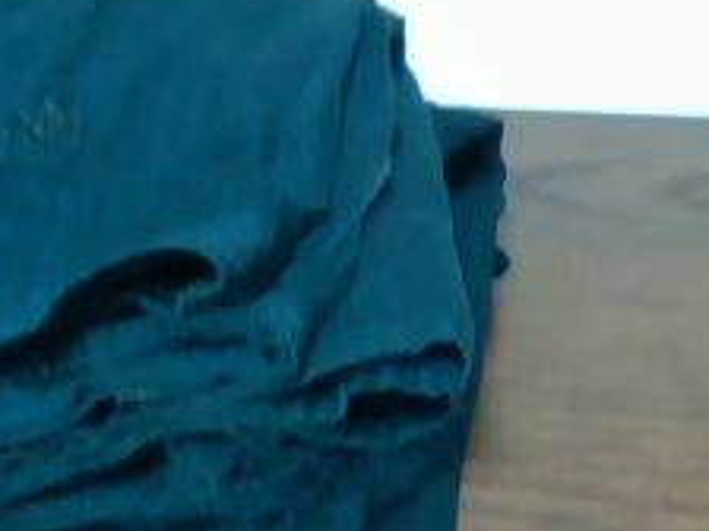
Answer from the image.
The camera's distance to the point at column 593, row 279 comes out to 44.1 cm.
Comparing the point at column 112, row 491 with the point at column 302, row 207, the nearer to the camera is the point at column 112, row 491.
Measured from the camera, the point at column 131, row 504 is 27.2 cm away.
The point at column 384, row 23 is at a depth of 39.5 cm.
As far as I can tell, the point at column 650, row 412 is 36.0 cm from the camera.
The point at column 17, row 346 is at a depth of 27.8 cm.
